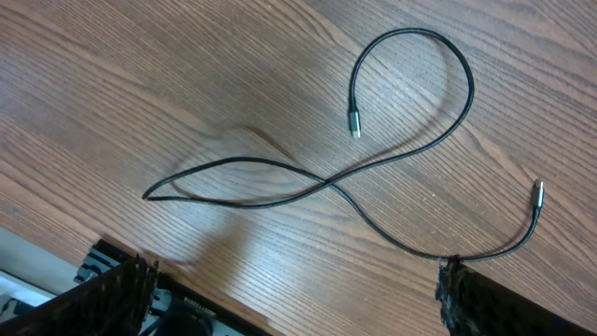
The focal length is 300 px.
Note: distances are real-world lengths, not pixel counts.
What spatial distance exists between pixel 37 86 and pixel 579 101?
1.940ft

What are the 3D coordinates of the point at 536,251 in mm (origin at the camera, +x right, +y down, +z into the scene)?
(294, 103, 372)

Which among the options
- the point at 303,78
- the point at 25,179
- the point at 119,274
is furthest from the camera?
the point at 25,179

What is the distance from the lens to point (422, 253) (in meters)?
0.379

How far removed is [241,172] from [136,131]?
128 millimetres

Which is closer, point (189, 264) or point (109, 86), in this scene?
point (109, 86)

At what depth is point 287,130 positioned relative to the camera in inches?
13.37

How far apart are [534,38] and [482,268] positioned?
0.270 meters

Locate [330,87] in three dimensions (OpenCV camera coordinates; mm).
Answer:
(33, -87, 324)

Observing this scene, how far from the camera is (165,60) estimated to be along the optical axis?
1.056ft

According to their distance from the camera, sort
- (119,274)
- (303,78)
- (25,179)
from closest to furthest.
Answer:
(119,274) → (303,78) → (25,179)

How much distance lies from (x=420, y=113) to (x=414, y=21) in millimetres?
93

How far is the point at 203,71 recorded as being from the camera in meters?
0.324

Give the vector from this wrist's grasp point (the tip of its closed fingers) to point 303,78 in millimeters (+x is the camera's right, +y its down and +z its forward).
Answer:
(5, -130, 228)

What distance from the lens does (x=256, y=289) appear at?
0.404 meters

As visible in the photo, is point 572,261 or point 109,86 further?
point 572,261

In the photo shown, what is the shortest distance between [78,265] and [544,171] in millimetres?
593

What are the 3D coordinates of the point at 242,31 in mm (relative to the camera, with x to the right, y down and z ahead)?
(-59, -142, 311)

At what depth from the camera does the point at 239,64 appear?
0.321m

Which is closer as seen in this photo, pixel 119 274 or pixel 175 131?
pixel 119 274

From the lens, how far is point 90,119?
34.3 centimetres

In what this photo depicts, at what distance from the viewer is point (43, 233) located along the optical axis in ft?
1.279

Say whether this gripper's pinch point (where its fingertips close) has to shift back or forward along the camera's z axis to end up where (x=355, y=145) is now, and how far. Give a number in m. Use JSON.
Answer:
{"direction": "forward", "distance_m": 0.247}

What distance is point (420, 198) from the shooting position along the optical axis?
358 millimetres

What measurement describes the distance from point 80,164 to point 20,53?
0.131 metres

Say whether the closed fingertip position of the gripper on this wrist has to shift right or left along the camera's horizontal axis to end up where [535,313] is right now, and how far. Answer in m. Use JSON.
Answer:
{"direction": "right", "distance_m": 0.051}

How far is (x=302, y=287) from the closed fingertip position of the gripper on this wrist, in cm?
33.0
